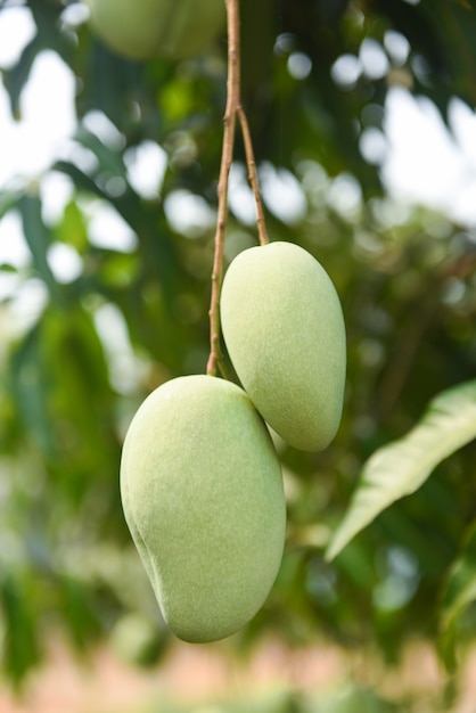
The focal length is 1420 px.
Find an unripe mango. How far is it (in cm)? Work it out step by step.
Position in the image: (203, 505)
Edges: (189, 377), (216, 639)
Size in pixels = sqrt((216 - 189)^2 + (639 - 377)^2) = 263 px
Actual size ≈ 11.6 cm
Depth = focal length * actual size / size in pixels = 1420 * 11.6 / 263 = 62.6 cm
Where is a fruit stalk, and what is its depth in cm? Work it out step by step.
Position in the image: (253, 175)
Edges: (240, 104), (265, 244)
Size in pixels = sqrt((265 - 240)^2 + (244 - 104)^2) = 142 px
Actual size ≈ 6.7 cm
Depth = focal length * actual size / size in pixels = 1420 * 6.7 / 142 = 67.0 cm
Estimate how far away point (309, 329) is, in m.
0.64
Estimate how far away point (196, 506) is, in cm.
61.4
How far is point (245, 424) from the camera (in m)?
0.64
